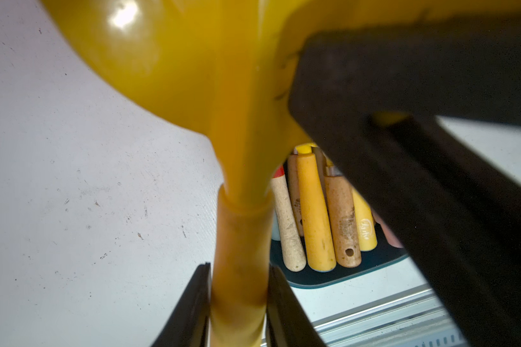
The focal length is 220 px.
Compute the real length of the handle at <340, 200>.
roughly 7.8 cm

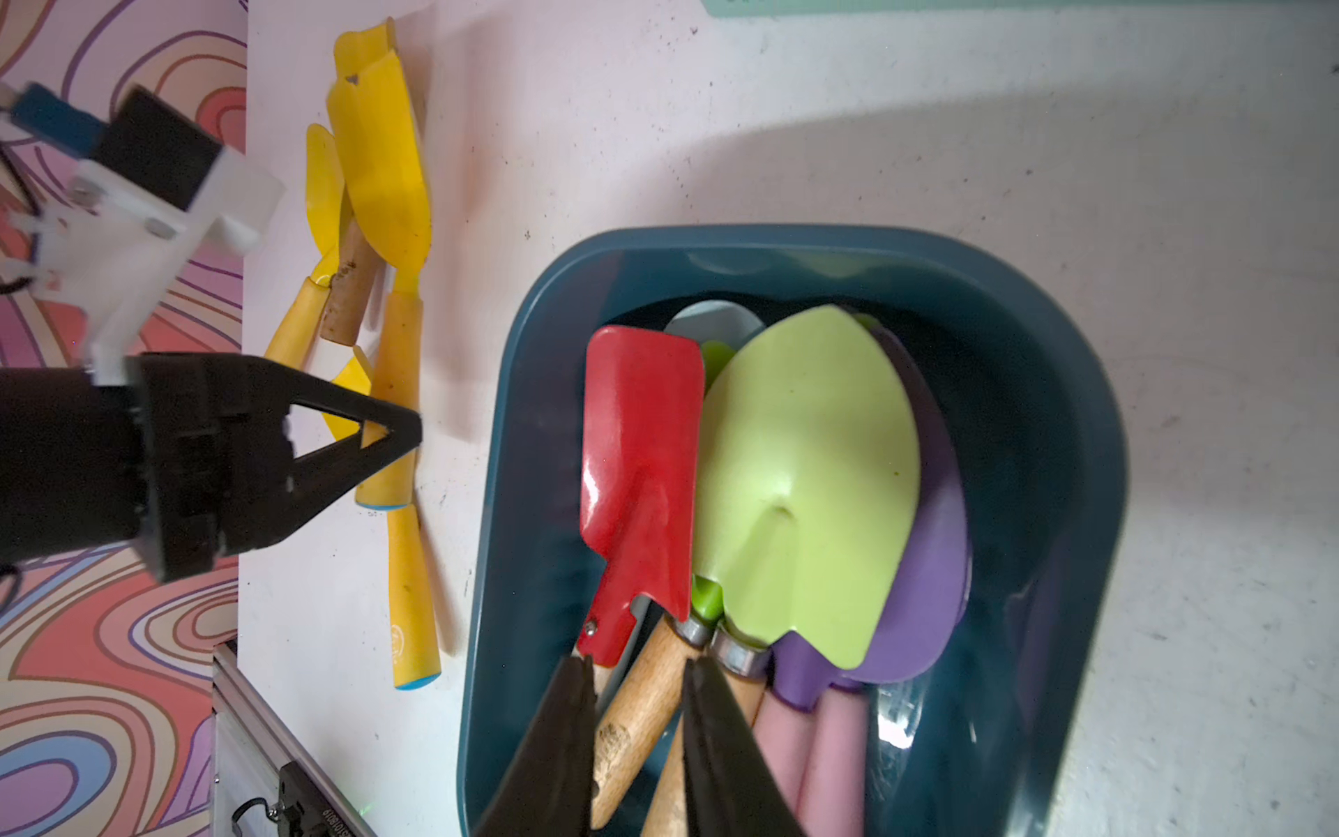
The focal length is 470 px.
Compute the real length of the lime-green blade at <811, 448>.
roughly 9.2 cm

